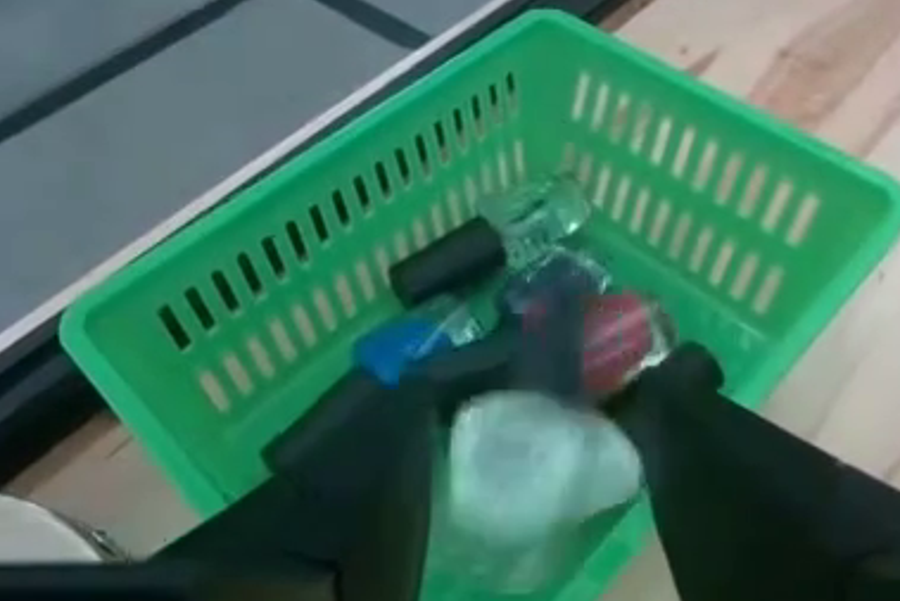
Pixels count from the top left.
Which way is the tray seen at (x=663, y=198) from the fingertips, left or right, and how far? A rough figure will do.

4 centimetres right

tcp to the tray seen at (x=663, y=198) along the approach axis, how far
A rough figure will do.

11 centimetres

